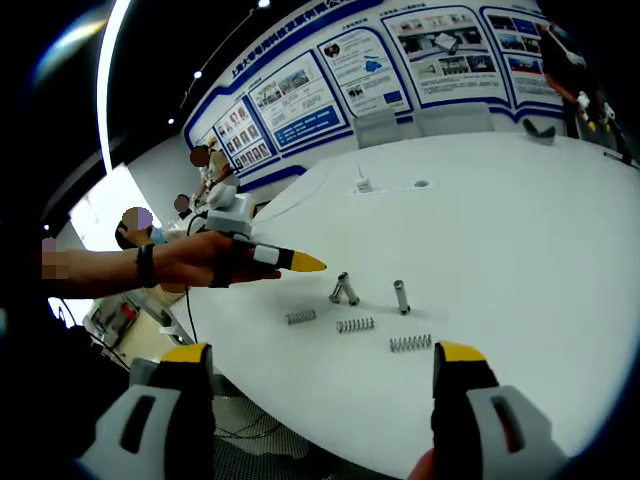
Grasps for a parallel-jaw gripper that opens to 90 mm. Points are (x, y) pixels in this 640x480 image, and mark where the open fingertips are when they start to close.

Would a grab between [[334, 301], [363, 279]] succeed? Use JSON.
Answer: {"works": true}

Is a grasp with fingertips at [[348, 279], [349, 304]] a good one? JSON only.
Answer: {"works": true}

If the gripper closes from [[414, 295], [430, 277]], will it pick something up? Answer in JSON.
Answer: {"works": false, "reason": "misses"}

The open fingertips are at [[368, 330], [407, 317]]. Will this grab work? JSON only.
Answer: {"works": false, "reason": "misses"}

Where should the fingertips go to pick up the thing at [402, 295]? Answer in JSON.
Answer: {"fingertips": [[392, 307], [411, 290]]}

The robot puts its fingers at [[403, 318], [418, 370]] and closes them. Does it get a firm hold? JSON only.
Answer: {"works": false, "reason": "blocked"}

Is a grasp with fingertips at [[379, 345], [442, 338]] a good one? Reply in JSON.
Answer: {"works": true}

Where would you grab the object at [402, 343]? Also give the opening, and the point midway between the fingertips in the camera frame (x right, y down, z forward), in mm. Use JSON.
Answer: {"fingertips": [[383, 345], [438, 339]], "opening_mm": 69, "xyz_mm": [104, 114, 219]}

